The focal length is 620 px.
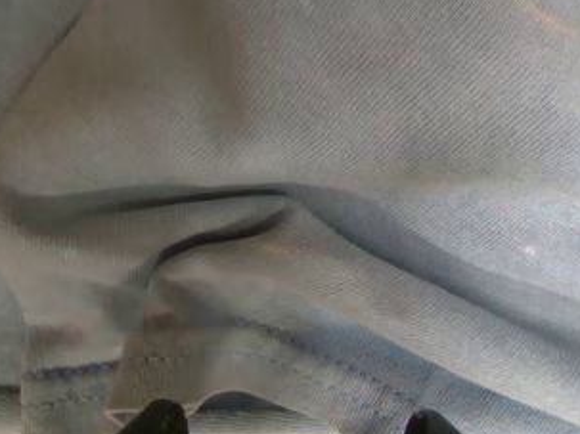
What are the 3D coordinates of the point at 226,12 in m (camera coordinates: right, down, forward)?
(-0.010, -0.033, 0.099)

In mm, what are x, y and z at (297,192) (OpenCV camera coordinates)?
(1, -5, 114)

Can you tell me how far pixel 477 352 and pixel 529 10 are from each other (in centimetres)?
6.5

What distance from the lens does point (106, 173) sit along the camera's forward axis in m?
0.110

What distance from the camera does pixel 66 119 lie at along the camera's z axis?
0.108 m

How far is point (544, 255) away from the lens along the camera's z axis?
0.384 feet

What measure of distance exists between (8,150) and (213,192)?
3.7 cm

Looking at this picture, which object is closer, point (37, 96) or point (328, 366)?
point (37, 96)

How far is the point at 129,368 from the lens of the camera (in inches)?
4.80

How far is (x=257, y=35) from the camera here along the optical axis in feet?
0.325

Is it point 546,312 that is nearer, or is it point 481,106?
point 481,106

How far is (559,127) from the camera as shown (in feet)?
0.338

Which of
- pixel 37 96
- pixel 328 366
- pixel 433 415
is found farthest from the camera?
pixel 328 366

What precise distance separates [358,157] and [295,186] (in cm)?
1.3

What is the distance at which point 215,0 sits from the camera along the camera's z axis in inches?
3.89

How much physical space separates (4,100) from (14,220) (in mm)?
22

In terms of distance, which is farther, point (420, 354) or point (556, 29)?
point (420, 354)

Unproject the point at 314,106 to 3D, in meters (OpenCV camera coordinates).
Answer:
(0.004, -0.018, 0.102)

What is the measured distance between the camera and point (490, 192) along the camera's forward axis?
10.9cm

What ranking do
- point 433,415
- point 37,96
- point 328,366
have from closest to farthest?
point 433,415 → point 37,96 → point 328,366

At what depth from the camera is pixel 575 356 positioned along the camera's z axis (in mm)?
127

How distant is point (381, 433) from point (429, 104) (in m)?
0.073

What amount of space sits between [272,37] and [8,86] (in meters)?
0.050
